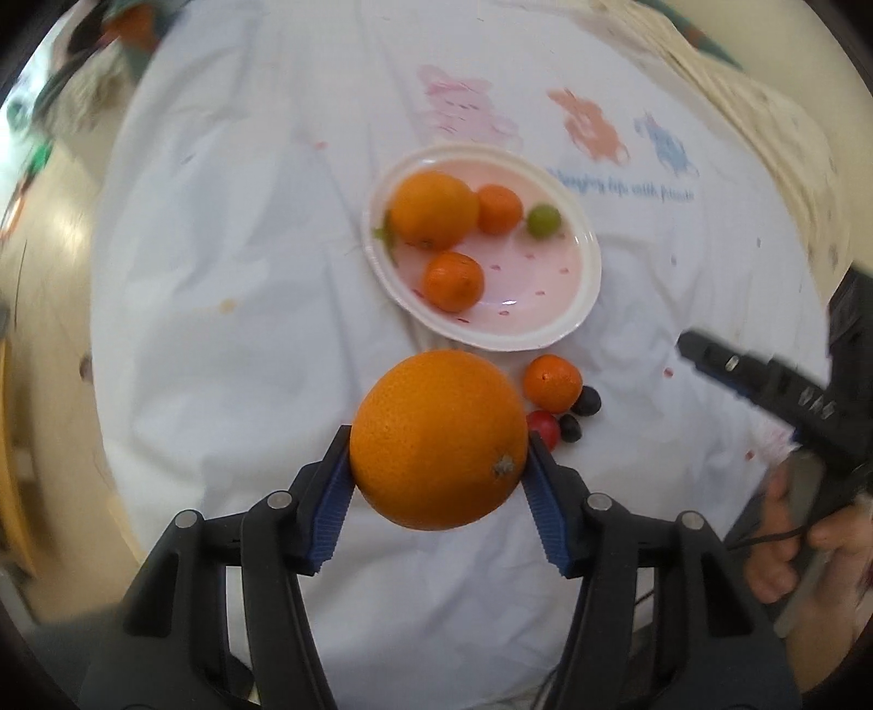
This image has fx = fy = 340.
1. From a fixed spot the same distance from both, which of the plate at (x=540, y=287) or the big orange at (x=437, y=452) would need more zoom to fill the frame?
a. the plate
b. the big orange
b.
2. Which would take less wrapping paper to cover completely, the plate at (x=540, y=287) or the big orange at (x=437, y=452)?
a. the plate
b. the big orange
b.
